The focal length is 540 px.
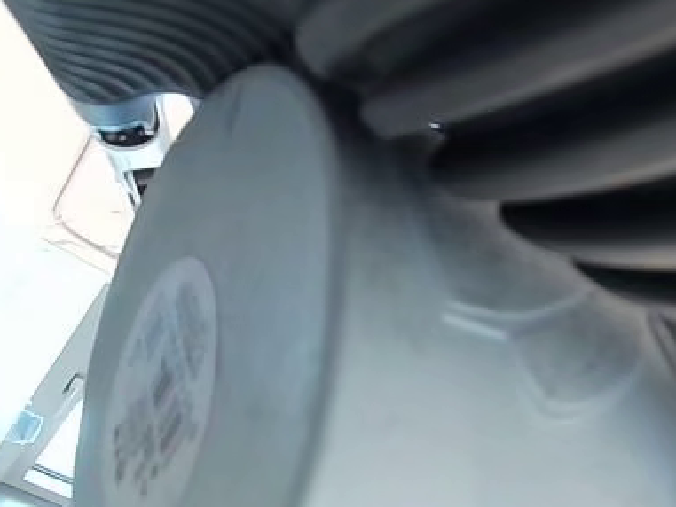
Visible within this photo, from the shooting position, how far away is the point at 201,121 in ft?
0.282

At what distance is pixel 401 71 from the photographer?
2.48 inches

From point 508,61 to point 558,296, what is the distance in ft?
0.108

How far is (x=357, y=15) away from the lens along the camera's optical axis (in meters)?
0.061

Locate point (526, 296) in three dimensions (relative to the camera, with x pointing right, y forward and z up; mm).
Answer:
(24, 72, -6)

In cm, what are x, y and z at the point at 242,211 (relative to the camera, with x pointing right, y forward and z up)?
(-1.3, 7.4, 0.6)

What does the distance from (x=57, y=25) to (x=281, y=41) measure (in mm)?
37

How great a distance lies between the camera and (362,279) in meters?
0.060

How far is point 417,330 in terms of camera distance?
0.205 ft

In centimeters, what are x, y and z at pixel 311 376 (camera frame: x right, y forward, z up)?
(-0.3, 5.7, -1.3)

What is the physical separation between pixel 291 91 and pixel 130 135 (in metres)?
0.051

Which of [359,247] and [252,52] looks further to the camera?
[252,52]

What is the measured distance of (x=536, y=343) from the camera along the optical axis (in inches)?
2.82

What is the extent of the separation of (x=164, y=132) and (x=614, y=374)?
90mm

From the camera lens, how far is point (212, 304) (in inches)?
2.87

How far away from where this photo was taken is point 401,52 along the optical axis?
0.203ft

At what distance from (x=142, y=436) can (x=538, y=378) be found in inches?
2.20

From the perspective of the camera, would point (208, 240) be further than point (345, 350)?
Yes

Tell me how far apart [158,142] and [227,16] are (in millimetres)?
38

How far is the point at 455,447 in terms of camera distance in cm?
6.4
